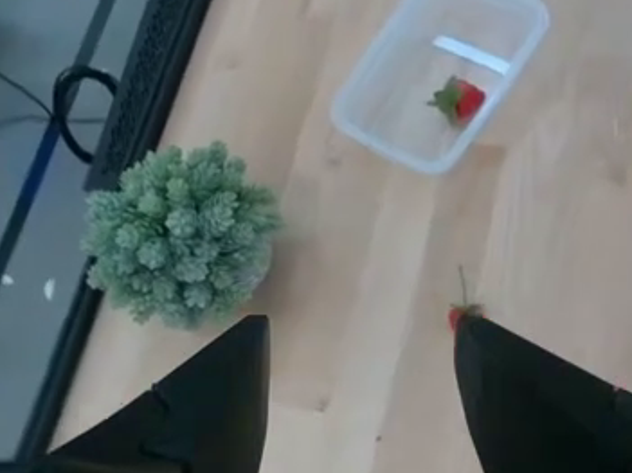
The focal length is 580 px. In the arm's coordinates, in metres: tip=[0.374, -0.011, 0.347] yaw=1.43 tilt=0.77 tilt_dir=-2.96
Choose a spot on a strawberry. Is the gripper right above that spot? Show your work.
Strawberry: at (460, 98)
Going straight down, the gripper lands at: (474, 440)
Gap right in the image: about 0.018 m, ignoring height (the point only appears left of the landing spot because of the viewpoint)
Gap up in the image: about 0.268 m
Image right, in the arm's axes = (cos(yaw), sin(yaw)) = (cos(1.43), sin(1.43)) = (0.140, 0.990)
Image up, in the arm's axes = (-sin(yaw), cos(yaw)) = (-0.990, 0.140)
Move = gap right * image right + gap up * image up = 0.018 * (0.140, 0.990) + 0.268 * (-0.990, 0.140) = (-0.263, 0.055) m
Goal = tip + move = (0.374, -0.011) + (-0.263, 0.055) = (0.111, 0.044) m
Distance to move = sqrt((-0.263)^2 + 0.055^2) = 0.269 m
Lined up (within 0.02 m)? 0.269 >= 0.02, so no
